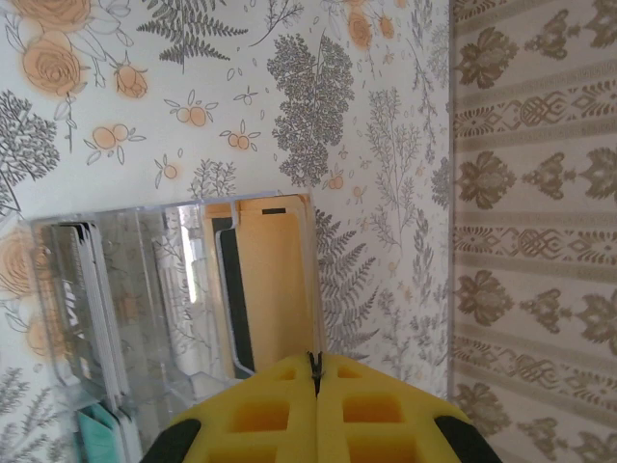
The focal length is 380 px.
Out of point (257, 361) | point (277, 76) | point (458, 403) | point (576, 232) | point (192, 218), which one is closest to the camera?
point (257, 361)

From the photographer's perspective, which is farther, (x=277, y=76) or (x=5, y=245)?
(x=277, y=76)

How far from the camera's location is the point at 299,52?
303mm

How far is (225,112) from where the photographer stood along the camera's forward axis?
268mm

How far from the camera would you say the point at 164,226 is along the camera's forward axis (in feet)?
0.804

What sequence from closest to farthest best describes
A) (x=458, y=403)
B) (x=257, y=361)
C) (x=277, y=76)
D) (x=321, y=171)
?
1. (x=257, y=361)
2. (x=277, y=76)
3. (x=321, y=171)
4. (x=458, y=403)

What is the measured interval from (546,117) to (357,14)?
0.732ft

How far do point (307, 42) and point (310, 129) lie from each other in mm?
70

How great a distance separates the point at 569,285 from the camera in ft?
1.252

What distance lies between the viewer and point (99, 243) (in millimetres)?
173

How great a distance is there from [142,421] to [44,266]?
0.100 meters

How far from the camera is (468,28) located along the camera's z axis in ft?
1.468

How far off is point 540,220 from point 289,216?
1.127 feet

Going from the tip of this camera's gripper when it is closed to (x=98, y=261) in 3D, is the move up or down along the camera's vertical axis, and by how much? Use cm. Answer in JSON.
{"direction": "up", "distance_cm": 2.1}

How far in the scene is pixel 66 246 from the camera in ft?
0.595

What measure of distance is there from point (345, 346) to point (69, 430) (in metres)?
0.218

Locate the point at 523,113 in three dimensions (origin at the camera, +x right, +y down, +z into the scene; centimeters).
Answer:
(23.1, -12.8, 40.6)

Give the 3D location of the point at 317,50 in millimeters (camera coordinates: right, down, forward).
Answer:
(5, -151, 314)

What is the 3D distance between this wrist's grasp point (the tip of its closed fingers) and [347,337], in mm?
267

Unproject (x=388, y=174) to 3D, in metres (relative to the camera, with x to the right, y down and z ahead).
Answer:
(0.077, -0.057, 0.375)

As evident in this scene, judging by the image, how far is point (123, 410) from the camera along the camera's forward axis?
0.601 feet

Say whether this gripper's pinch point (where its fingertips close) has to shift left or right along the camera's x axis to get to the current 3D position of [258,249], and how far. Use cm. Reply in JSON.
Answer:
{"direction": "left", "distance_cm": 2.6}

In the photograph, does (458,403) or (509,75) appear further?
(458,403)

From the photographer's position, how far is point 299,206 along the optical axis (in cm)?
16.7

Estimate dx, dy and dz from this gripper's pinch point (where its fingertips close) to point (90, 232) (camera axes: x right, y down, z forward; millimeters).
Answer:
(-102, -35, 78)

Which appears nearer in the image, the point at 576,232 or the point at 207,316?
the point at 207,316

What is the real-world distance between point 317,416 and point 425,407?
0.019m
